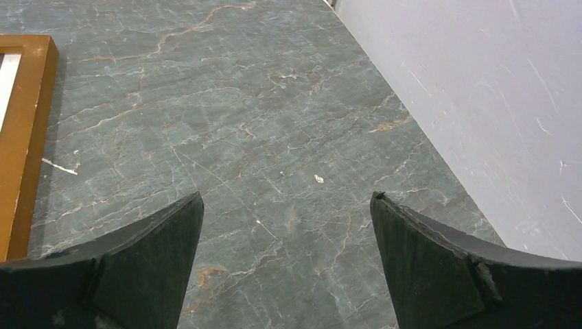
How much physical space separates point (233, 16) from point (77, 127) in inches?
10.27

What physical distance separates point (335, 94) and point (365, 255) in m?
0.20

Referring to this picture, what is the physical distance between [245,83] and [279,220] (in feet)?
0.57

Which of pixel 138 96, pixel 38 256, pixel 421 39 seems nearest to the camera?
pixel 38 256

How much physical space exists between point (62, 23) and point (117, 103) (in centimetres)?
15.6

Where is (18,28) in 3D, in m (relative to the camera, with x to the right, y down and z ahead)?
(-0.298, -0.151, 0.324)

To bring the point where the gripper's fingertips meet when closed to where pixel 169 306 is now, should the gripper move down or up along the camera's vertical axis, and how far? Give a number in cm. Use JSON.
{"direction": "down", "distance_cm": 3.5}

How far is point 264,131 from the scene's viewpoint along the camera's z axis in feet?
0.97

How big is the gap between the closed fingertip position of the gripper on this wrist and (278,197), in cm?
10.5

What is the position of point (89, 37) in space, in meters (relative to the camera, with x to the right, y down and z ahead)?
(-0.229, -0.147, 0.336)

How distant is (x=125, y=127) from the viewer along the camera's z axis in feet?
0.88

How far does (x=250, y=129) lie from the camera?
11.61 inches

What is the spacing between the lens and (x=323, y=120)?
32.2 cm

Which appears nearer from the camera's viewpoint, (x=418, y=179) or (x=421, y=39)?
(x=418, y=179)

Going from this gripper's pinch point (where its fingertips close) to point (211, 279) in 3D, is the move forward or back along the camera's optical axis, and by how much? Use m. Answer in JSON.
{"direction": "forward", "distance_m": 0.055}

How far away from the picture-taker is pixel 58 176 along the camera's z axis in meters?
0.23

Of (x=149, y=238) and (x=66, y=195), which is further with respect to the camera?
(x=66, y=195)

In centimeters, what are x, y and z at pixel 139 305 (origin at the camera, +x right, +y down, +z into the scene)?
(-4.4, 4.1, 8.7)

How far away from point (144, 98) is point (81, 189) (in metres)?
0.11

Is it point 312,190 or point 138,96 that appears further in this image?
point 138,96

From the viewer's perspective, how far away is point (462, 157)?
0.33 meters

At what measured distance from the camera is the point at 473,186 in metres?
0.32

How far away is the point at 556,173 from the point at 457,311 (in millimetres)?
268

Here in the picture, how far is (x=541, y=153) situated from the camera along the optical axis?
0.863 feet

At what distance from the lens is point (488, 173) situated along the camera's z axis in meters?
0.31

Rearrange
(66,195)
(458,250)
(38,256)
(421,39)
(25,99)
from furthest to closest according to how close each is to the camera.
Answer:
(421,39) → (25,99) → (66,195) → (38,256) → (458,250)

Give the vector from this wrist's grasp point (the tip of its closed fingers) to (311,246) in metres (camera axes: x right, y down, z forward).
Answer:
(0.019, 0.047, 0.082)
